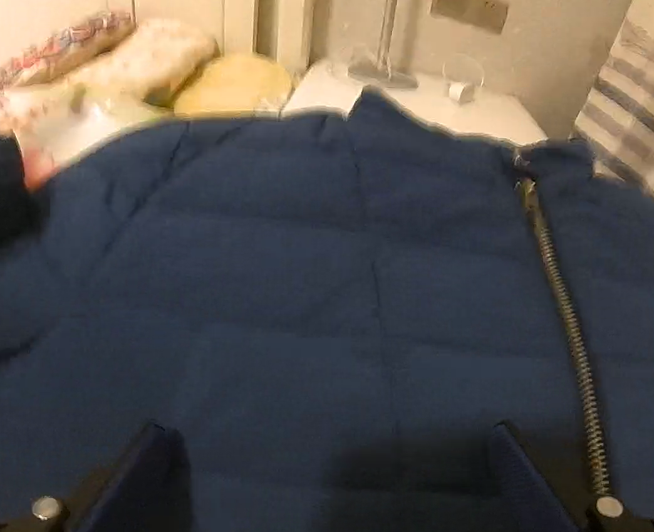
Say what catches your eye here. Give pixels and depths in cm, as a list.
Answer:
- white nightstand (487,113): 71.7 cm
- navy quilted puffer jacket (331,314): 14.0 cm
- silver metal zipper (569,334): 14.2 cm

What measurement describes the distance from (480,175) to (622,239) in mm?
101

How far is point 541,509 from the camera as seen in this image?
66 mm

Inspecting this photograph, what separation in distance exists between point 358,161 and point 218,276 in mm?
104

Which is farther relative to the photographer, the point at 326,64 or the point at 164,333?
the point at 326,64

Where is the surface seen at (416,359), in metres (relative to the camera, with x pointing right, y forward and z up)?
(0.031, 0.129, -0.032)

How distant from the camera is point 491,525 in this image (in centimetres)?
9.2

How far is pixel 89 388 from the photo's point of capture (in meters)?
0.11

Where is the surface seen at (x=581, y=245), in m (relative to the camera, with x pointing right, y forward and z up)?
(0.139, 0.179, 0.016)

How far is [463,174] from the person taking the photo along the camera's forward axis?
210mm

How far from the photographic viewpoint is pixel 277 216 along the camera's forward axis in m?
0.17

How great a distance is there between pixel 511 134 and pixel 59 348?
0.77 metres

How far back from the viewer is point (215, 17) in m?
0.76

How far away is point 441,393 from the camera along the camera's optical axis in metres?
0.12

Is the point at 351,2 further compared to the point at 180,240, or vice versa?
the point at 351,2

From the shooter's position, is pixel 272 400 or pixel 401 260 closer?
pixel 272 400

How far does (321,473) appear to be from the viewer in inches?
3.95

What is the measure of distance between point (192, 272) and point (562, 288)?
16.5 centimetres
